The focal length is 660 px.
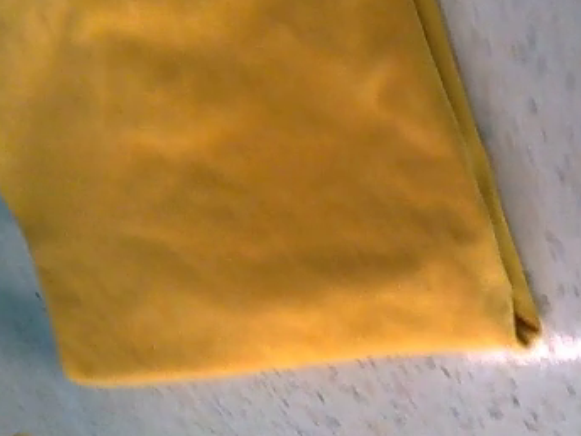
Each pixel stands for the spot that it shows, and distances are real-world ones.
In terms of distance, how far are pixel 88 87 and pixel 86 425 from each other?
21.2 centimetres

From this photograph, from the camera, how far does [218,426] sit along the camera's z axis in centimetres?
30.0

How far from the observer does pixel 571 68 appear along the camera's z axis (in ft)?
0.490

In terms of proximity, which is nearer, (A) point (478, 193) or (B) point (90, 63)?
(A) point (478, 193)

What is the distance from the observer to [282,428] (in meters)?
0.274

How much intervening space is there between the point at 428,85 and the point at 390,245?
0.047 meters

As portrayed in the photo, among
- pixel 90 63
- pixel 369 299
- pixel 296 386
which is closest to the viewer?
pixel 369 299

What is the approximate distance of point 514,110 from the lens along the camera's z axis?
16.2 cm

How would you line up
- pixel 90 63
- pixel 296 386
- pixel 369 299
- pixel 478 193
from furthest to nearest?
1. pixel 296 386
2. pixel 90 63
3. pixel 369 299
4. pixel 478 193

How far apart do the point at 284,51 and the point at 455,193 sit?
6.0 cm

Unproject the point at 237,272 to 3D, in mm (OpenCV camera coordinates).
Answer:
(-16, 18, 217)

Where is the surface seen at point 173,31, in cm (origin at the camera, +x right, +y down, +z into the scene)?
(-3.4, -5.5, 20.1)

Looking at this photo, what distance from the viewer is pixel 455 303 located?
177mm

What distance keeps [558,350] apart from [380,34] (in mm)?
102

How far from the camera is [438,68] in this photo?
0.166 metres

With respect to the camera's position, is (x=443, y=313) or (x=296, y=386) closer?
(x=443, y=313)

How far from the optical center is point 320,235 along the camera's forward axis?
7.78 inches

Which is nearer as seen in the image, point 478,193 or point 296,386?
point 478,193

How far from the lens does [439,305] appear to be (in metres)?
0.180

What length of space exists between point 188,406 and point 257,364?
0.295ft

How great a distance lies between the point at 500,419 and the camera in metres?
0.206

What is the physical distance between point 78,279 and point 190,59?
0.125 metres

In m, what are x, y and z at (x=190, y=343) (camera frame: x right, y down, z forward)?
(-0.036, 0.046, 0.248)
